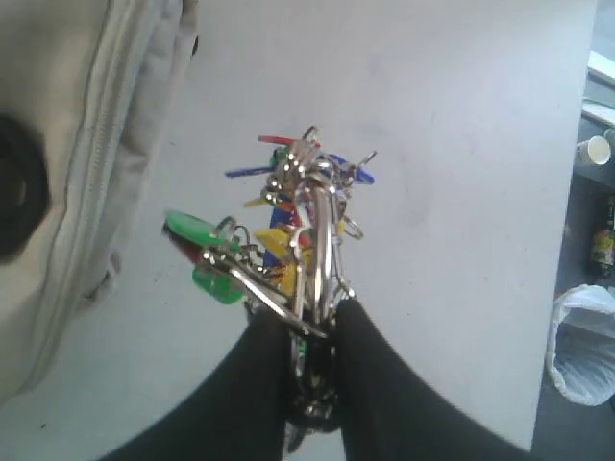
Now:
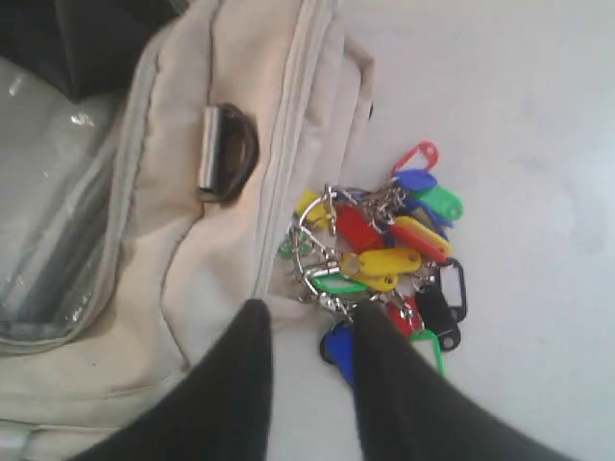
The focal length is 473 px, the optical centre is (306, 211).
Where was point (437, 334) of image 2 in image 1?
hidden
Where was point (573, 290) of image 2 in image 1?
[383, 278]
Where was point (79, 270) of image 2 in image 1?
out of view
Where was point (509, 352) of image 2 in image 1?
hidden
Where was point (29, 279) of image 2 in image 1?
out of view
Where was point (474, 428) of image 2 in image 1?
on the gripper
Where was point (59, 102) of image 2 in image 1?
out of view
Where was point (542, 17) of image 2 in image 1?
out of view
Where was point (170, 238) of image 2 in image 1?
out of view
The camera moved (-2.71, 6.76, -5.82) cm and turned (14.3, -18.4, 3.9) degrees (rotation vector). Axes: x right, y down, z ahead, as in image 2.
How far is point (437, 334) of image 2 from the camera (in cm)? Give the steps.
In image 1: hidden, so can't triangulate
Depth by eye ≈ 34.2 cm
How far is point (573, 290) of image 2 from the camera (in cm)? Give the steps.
In image 1: (383, 278)
Lens distortion: small
With the camera's turn undone = (383, 278) rotated by (-14.3, 18.4, -3.9) degrees = (578, 411)
Disparity in y = 411 - 290 = 121 px
Pixels from centre = 411 - 211 = 200 px
Depth = (focal length × move down - pixels from centre × move ahead) / disparity = (473 × 6.76 - 200 × (-5.82)) / 121 = (3197.48 - (-1164)) / 121 = 4361.48 / 121 = 36.0 cm
